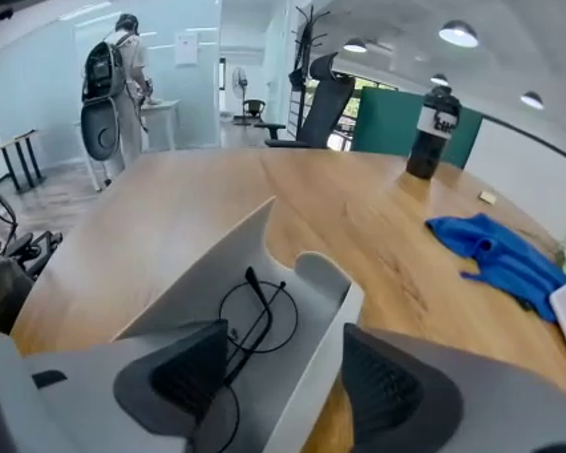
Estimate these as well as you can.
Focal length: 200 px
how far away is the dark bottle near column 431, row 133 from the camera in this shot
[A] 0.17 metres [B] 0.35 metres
[B]
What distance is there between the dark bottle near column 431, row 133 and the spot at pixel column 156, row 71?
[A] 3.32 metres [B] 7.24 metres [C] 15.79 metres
[A]
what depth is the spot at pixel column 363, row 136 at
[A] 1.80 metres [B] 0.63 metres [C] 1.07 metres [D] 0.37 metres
[C]
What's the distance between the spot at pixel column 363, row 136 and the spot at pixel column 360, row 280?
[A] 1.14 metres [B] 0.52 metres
[A]
